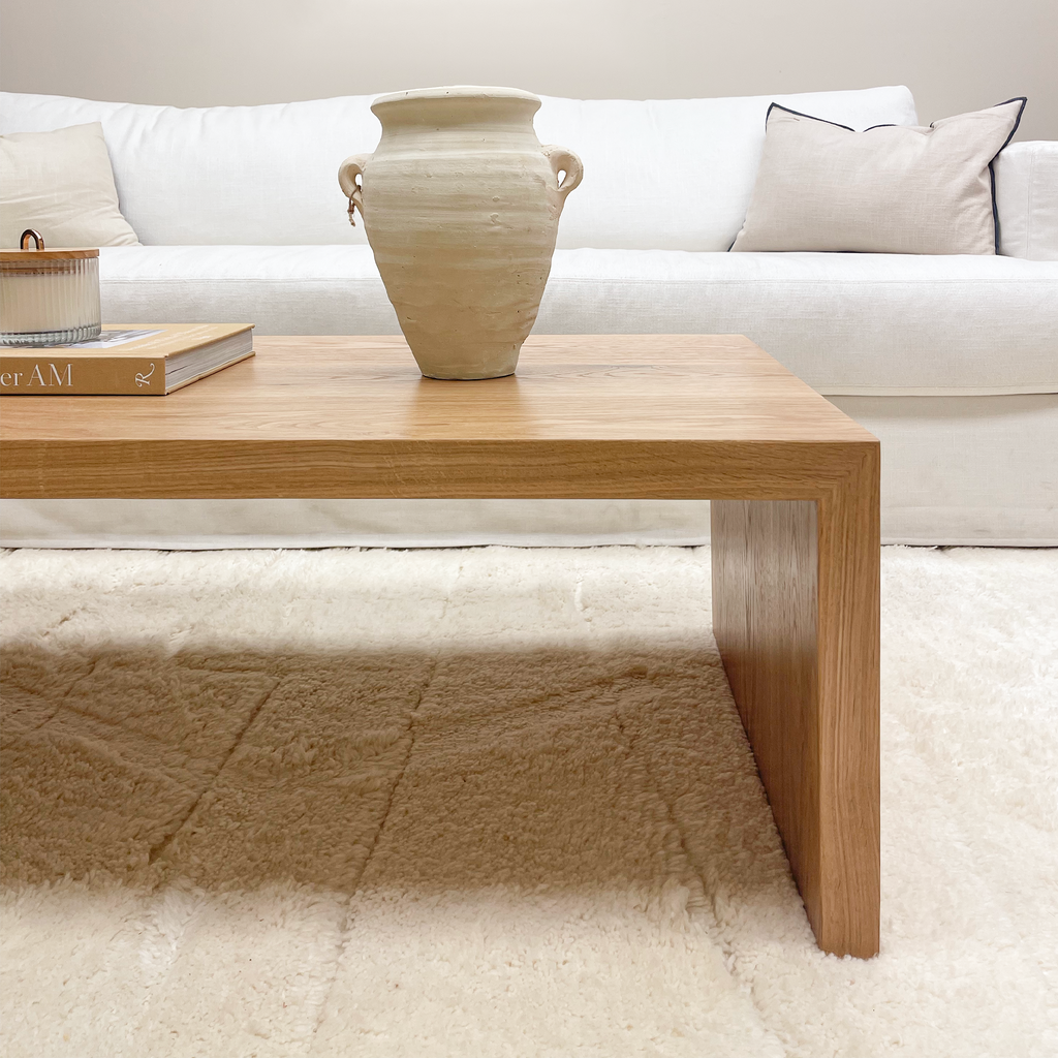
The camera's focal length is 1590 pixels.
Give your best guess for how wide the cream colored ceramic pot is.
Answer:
Approximately 29 centimetres
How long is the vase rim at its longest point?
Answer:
Approximately 16 centimetres
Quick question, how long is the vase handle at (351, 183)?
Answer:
Approximately 8 centimetres
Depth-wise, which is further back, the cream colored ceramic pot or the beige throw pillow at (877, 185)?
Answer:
The beige throw pillow
